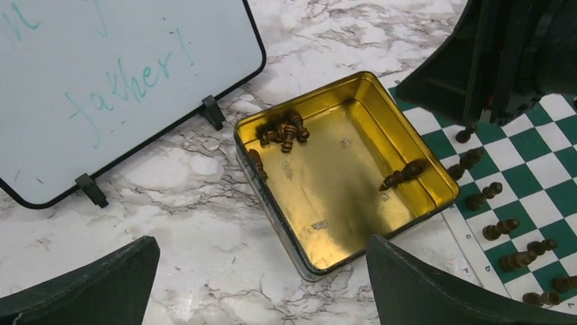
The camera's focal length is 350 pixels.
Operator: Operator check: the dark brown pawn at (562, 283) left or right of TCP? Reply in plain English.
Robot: From what I can see, right.
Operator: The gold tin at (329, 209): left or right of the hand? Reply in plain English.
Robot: That's right.
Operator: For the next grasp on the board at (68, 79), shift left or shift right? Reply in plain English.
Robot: Left, I think.
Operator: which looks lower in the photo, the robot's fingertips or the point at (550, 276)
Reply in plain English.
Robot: The point at (550, 276) is lower in the photo.
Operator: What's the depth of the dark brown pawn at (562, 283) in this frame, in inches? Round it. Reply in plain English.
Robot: It's 14 inches away.
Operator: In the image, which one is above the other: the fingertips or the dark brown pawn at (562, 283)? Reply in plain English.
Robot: The fingertips appear above the dark brown pawn at (562, 283) in the image.
